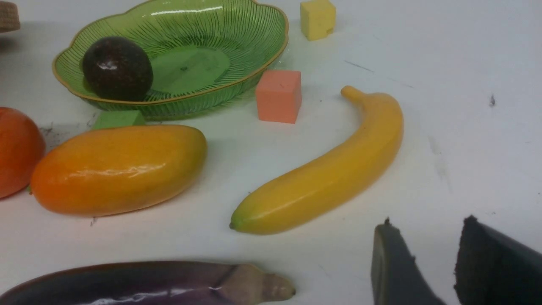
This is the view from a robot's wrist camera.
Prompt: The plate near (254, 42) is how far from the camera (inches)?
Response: That's 17.9 in.

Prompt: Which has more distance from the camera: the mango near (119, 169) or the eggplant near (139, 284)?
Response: The mango.

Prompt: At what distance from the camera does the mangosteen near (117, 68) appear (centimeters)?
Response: 35.6 cm.

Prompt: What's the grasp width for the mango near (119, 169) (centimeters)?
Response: That'd be about 6.2 cm.

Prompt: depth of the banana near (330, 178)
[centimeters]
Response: That's 26.2 cm.

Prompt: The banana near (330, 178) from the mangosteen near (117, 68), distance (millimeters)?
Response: Close to 228 mm.

